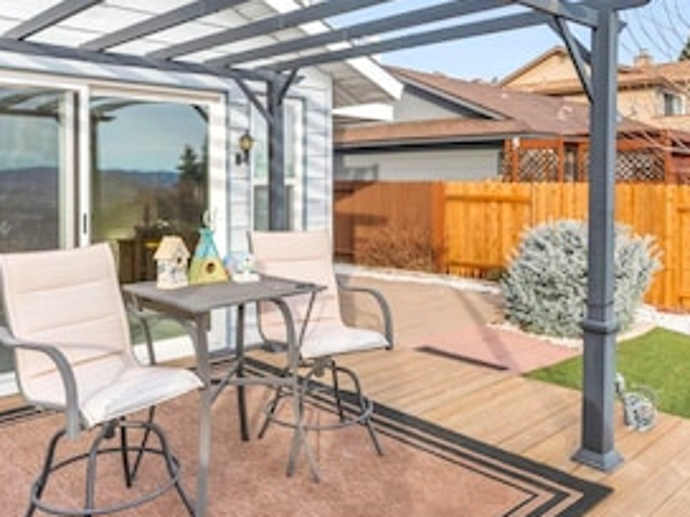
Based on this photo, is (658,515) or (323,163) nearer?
(658,515)

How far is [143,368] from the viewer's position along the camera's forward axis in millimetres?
3524

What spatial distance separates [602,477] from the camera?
3473mm

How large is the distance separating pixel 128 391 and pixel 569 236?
4.79 m

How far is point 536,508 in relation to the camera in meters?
3.19

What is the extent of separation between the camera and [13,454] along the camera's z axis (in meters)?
3.86

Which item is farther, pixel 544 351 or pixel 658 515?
pixel 544 351

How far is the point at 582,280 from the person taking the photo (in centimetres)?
632

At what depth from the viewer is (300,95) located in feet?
20.2

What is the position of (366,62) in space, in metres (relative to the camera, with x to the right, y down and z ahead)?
(0.21, -1.82, 6.00)

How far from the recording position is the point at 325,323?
437 cm

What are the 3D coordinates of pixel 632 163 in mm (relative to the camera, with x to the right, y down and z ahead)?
(4878, -1640, 11009)

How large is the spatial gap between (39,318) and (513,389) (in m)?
3.13

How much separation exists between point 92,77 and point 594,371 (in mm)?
3889

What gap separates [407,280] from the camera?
33.7ft

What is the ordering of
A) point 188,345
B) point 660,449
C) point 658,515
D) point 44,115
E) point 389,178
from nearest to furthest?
1. point 658,515
2. point 660,449
3. point 44,115
4. point 188,345
5. point 389,178

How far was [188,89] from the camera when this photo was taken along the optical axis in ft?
17.6

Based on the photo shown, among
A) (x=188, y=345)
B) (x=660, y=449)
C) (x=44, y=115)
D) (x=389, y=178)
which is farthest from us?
(x=389, y=178)

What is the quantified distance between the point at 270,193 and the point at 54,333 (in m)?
2.45

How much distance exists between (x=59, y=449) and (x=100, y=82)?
2.54 metres

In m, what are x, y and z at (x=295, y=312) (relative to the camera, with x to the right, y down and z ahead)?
(-0.31, 0.33, 4.47)

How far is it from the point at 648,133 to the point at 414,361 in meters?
7.11

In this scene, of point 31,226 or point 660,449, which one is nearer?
point 660,449
